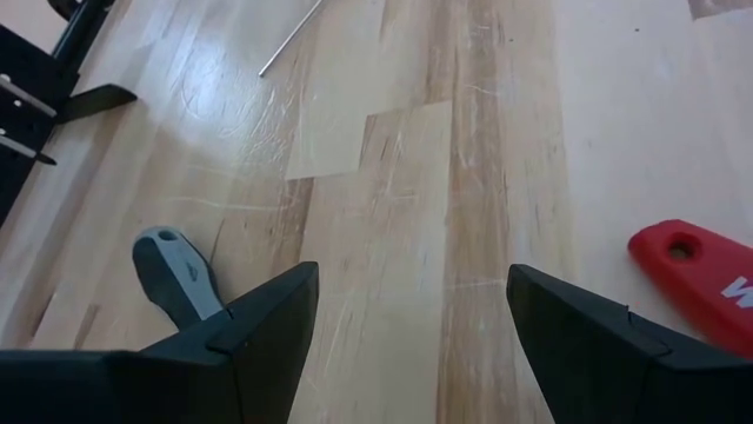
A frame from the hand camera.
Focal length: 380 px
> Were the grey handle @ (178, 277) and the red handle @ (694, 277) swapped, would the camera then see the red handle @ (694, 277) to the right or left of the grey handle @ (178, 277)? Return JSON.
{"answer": "left"}
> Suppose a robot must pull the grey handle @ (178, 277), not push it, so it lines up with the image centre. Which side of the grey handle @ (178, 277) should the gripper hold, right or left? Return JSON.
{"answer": "right"}
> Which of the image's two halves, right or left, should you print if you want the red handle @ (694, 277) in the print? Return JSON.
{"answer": "right"}
